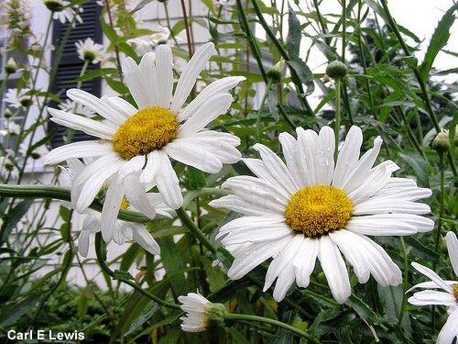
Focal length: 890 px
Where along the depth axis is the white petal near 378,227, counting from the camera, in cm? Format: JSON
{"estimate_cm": 31.2}
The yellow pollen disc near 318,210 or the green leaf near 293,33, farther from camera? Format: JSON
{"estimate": "green leaf"}
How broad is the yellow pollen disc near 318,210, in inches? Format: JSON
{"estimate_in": 1.0}
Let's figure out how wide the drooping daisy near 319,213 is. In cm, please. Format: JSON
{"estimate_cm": 7.7}
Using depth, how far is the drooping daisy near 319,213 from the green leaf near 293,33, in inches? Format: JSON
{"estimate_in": 5.6}
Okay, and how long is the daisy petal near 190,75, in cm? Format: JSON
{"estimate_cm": 3.0}
